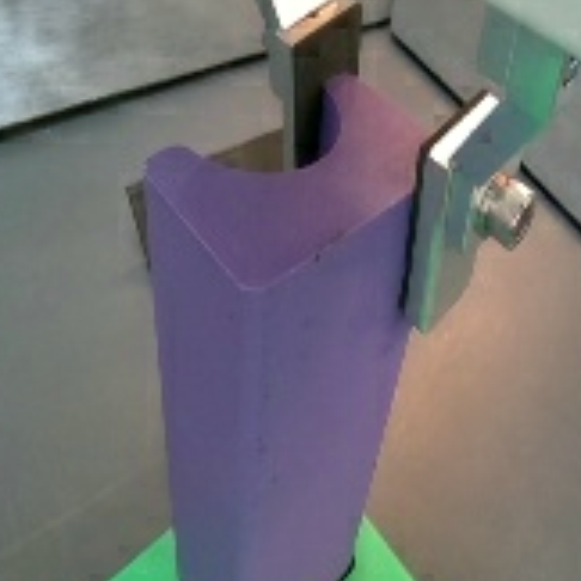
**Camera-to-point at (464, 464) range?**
approx. 29.9 centimetres

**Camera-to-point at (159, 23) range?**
approx. 49.0 centimetres

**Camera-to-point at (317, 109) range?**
approx. 14.0 centimetres

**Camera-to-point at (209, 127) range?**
approx. 46.8 centimetres

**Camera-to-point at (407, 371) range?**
approx. 33.5 centimetres

